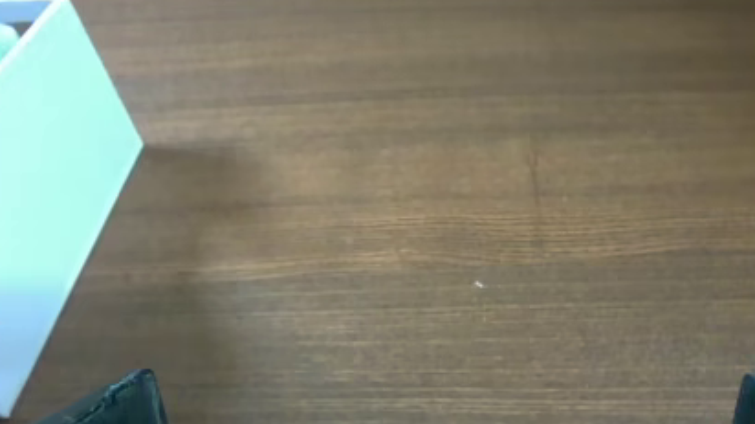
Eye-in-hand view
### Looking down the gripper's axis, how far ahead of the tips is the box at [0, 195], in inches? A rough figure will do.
6

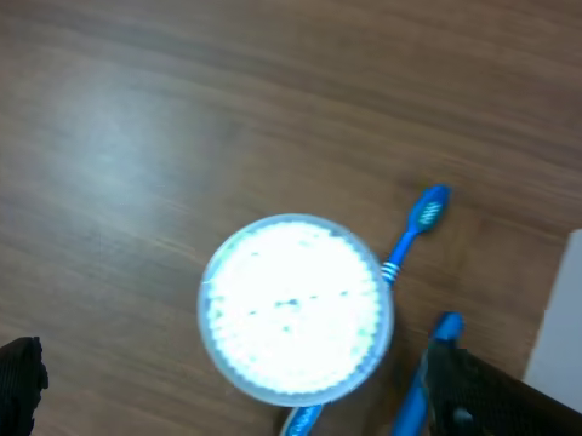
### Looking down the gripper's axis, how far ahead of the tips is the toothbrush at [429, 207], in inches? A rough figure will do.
6

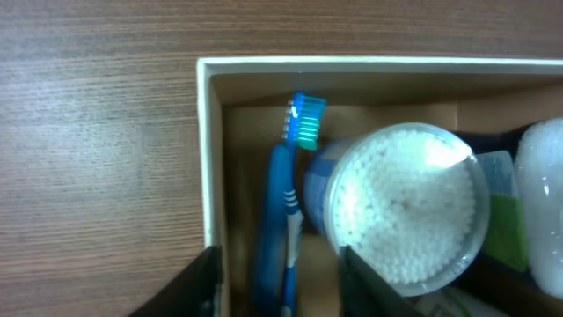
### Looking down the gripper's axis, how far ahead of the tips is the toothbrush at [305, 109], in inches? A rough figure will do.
3

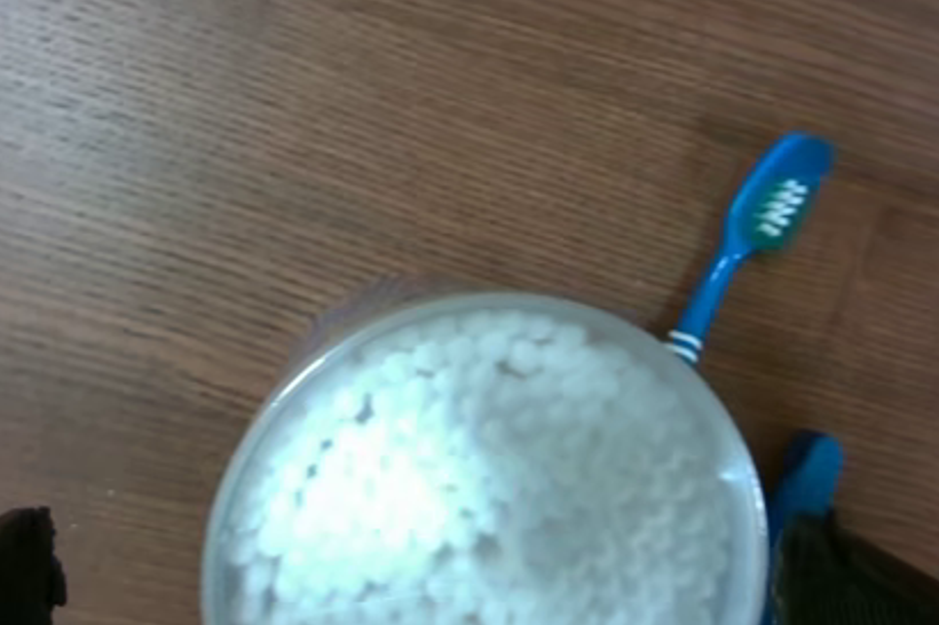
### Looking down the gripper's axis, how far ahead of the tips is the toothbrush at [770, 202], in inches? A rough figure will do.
4

